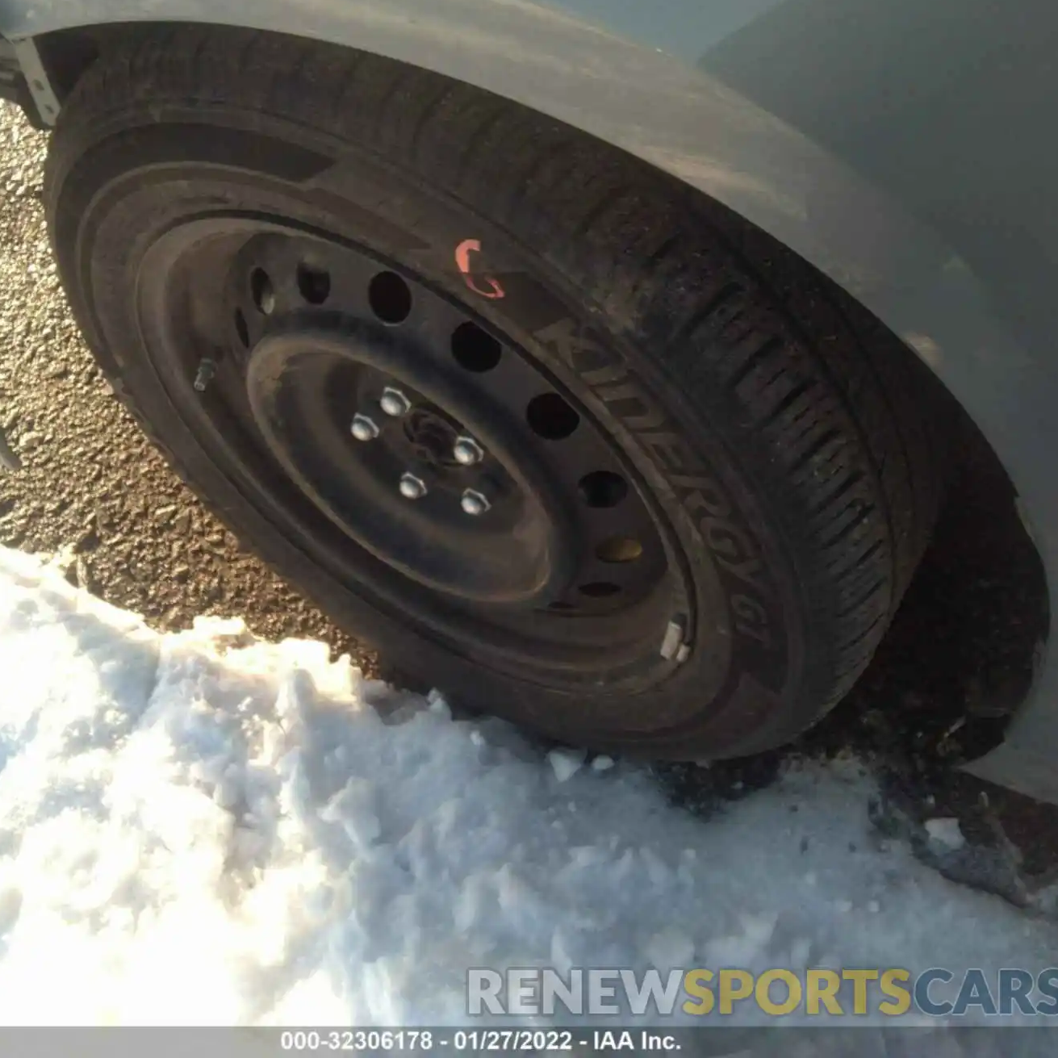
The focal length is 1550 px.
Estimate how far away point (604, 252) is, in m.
0.82
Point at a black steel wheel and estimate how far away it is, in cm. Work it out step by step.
Position in the image: (492, 391)
Opposite edges: (64, 118), (876, 632)
Apparent span = √((876 − 64)² + (632 − 118)²) = 961 px
Real span ≈ 58.1 cm
Distance from the camera = focal length × real span ÷ apparent span = 1550 × 58.1 ÷ 961 = 93.7 cm
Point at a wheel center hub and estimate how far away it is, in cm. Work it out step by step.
Position in the image: (409, 460)
Opposite edges: (260, 340), (561, 584)
Apparent span = √((561 − 260)² + (584 − 340)²) = 387 px
Real span ≈ 27.1 cm
Distance from the camera = focal length × real span ÷ apparent span = 1550 × 27.1 ÷ 387 = 108.5 cm
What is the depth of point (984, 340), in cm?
74.4
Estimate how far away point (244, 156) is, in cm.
88.5
